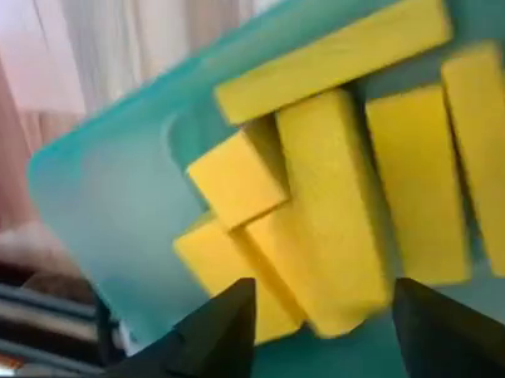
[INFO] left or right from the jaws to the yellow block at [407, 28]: Right
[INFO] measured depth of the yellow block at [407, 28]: 11.4 centimeters
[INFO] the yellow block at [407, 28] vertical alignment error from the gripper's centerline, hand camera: Up by 6.9 centimeters
